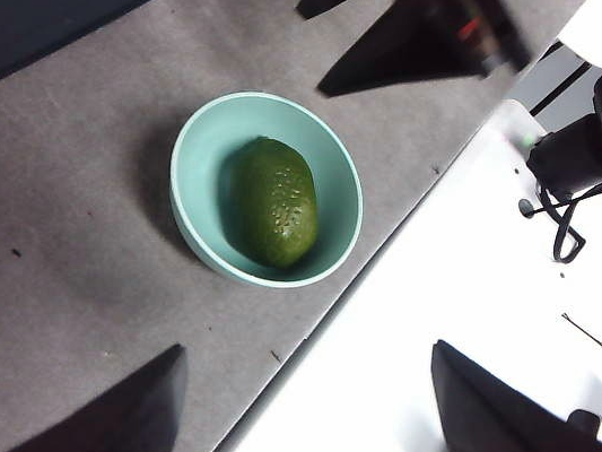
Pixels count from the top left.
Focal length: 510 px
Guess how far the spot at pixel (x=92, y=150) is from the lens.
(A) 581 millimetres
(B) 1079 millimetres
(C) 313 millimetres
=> C
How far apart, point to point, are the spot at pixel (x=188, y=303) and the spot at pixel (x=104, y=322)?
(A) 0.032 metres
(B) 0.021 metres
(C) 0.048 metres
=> C
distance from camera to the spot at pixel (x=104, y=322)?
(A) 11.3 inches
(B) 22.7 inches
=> A
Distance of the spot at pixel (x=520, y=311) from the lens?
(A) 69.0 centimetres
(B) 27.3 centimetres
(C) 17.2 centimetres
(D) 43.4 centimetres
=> D
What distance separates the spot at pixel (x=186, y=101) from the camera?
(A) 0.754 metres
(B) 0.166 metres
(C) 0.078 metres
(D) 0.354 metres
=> D
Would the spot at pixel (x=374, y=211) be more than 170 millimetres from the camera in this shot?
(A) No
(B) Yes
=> B
